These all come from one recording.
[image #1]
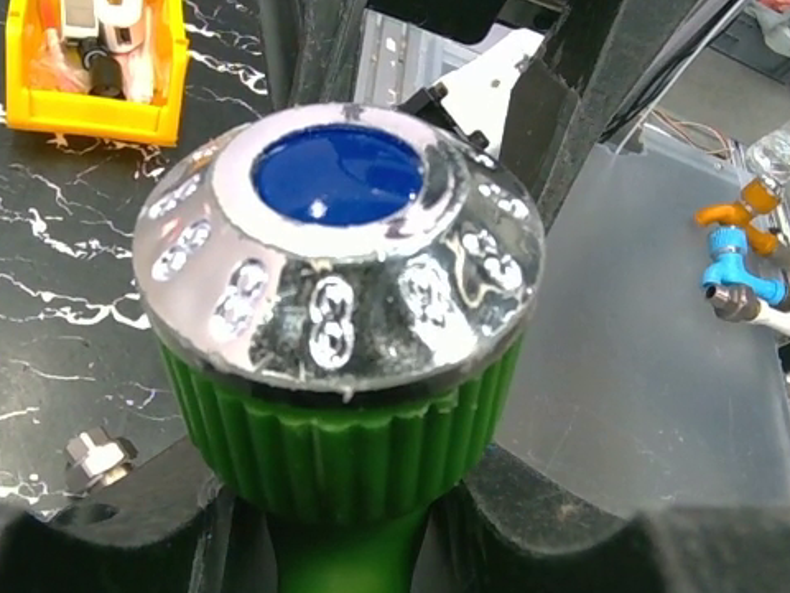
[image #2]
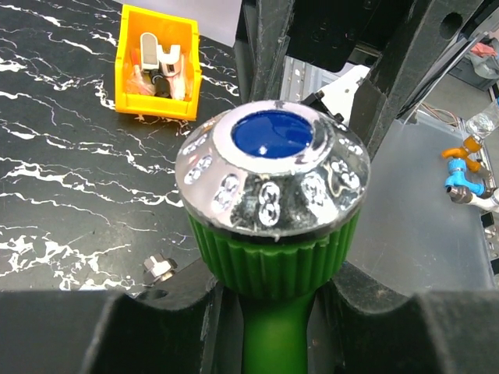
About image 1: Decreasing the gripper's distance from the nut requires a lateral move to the left.
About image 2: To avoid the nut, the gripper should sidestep right.
